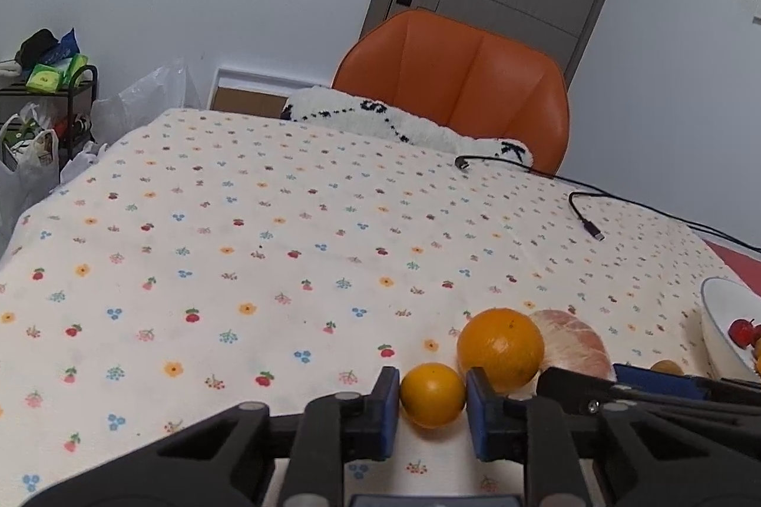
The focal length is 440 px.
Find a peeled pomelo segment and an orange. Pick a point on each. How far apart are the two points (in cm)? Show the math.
Peeled pomelo segment: pixel (572, 344), depth ≈ 19.8 cm
Orange: pixel (431, 389), depth ≈ 14.9 cm
Difference in the image plane ≈ 6.6 cm
Depth difference = 19.8 - 14.9 = 4.9 cm
Distance = √(difference in the image plane² + depth difference²) = √(6.6² + 4.9²) = 8.2 cm
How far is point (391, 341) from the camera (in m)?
0.202
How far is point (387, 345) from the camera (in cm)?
19.8
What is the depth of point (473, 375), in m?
0.143
